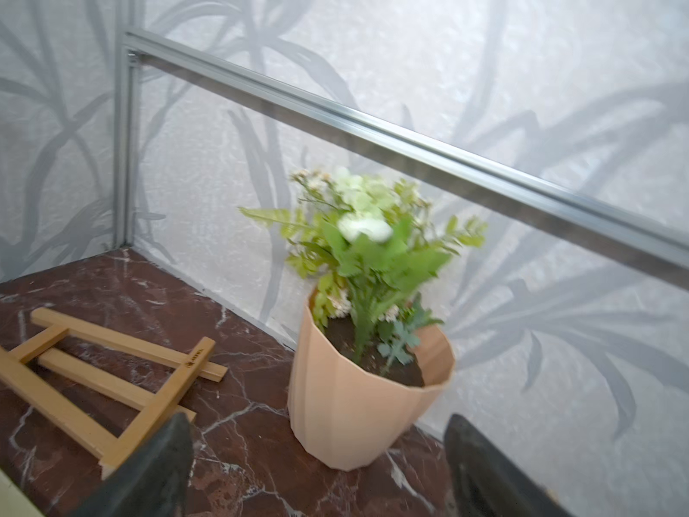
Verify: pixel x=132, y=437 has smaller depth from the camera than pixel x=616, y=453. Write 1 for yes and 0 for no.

1

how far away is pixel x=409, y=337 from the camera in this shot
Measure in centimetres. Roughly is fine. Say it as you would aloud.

Thirty-nine centimetres.

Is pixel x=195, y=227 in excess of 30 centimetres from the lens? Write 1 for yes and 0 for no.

1

